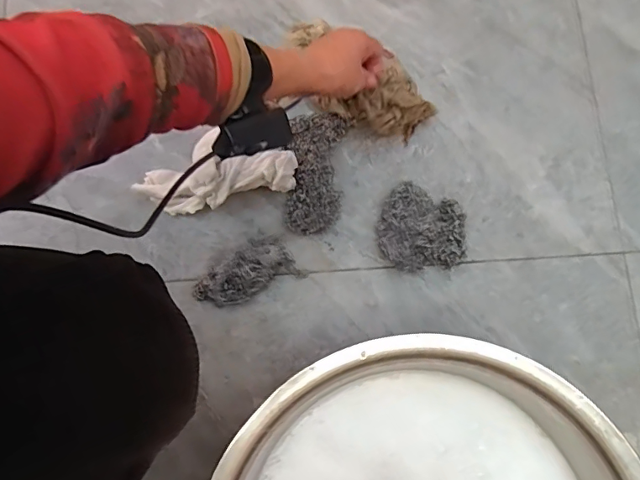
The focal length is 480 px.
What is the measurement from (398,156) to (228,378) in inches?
13.94

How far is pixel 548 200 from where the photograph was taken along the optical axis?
0.62m

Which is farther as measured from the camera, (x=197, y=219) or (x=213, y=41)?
(x=197, y=219)

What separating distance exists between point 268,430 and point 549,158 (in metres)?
0.49

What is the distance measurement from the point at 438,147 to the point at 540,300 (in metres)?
0.23

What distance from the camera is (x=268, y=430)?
437 mm

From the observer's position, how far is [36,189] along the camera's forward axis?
255 mm

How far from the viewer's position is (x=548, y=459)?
48.4 centimetres

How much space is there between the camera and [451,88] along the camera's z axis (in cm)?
64.5

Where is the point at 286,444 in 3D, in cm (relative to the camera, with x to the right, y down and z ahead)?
(-3.4, 20.9, 49.3)

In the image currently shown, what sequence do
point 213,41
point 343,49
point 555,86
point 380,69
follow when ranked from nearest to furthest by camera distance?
point 213,41 < point 343,49 < point 380,69 < point 555,86

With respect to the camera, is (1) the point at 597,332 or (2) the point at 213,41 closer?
(2) the point at 213,41

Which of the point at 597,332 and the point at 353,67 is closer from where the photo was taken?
the point at 353,67

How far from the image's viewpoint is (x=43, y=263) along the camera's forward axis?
29.4 cm

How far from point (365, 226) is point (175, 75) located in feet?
1.11

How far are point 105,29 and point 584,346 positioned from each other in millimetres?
598

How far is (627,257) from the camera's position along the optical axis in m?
0.60

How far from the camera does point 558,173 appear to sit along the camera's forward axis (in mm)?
624

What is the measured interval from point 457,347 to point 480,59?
16.25 inches

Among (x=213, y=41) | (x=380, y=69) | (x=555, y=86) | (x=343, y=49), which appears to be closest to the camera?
(x=213, y=41)

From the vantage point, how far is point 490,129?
0.64m

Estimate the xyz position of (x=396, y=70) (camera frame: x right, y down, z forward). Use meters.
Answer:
(0.094, -0.210, 0.595)

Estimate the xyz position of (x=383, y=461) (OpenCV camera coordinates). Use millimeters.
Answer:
(65, 227, 493)
